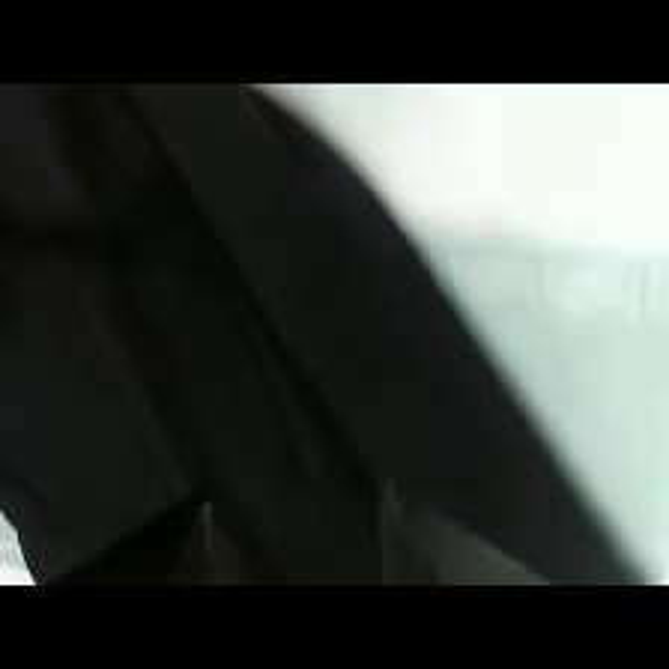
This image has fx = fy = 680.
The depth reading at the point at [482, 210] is 269mm.
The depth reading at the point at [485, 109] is 254mm.
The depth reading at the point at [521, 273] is 272mm.
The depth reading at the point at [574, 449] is 291mm.
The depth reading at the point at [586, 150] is 246mm.
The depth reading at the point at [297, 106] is 284mm.
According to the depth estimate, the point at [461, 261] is 280mm from the camera.
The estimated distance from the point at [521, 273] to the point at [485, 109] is 64mm.
